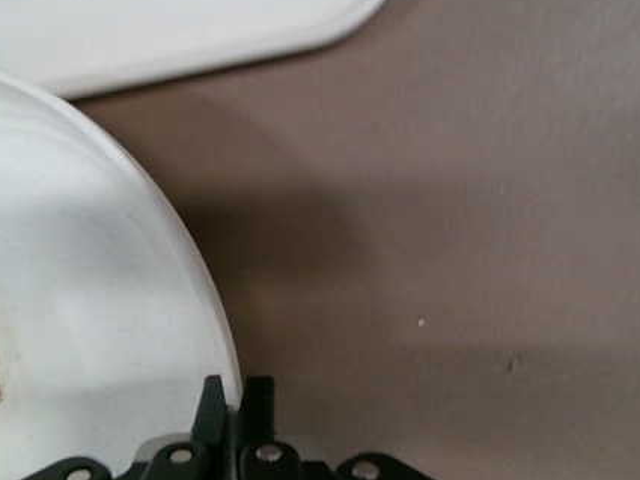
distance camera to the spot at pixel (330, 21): 0.169 m
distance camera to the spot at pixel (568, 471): 0.186 m
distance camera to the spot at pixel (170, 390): 0.175 m
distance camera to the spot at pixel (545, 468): 0.188 m
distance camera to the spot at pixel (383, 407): 0.196 m
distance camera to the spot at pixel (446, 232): 0.181 m
